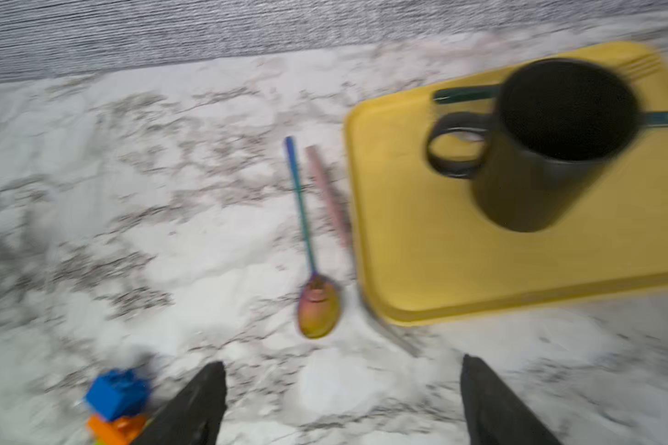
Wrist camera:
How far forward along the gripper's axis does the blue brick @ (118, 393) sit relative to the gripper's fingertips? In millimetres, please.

91

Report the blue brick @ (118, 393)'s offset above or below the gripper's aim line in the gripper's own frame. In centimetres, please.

down by 14.2

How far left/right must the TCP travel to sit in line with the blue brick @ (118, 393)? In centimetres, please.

left by 17.6

